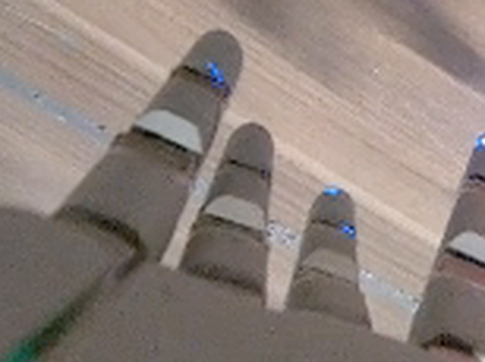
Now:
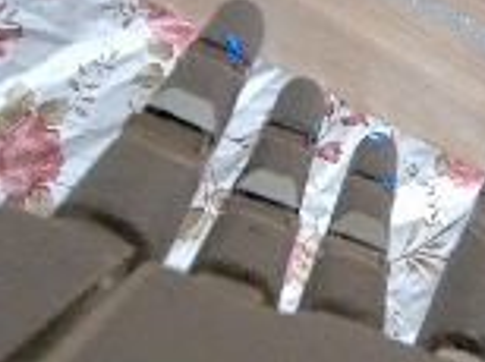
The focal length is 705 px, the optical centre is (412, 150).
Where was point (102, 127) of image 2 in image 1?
out of view
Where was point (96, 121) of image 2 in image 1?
out of view
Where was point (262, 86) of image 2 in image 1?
hidden
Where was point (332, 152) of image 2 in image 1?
out of view
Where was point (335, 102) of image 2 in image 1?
hidden
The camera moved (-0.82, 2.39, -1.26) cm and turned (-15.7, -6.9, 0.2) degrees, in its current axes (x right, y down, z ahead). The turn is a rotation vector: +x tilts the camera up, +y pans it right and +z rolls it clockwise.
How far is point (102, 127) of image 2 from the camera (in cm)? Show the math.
In image 1: out of view, so can't triangulate
Estimated depth ≈ 56.2 cm
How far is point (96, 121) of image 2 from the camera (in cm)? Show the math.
In image 1: out of view, so can't triangulate
Estimated depth ≈ 56.1 cm
